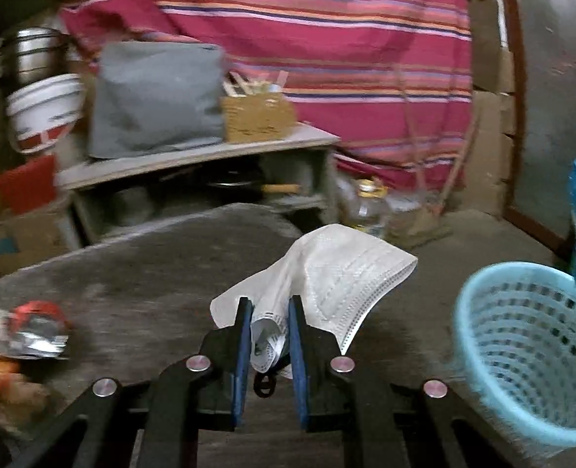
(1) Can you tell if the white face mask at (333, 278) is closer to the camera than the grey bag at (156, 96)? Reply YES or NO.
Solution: YES.
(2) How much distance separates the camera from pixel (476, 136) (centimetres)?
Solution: I'd estimate 140.9 centimetres.
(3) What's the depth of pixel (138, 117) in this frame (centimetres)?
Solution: About 75.9 centimetres.
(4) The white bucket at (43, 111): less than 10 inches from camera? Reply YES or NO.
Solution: NO.
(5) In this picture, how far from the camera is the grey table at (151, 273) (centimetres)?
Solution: Close to 36.9 centimetres.
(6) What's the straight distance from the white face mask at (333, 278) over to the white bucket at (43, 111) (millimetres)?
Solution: That's roughly 1053 millimetres.
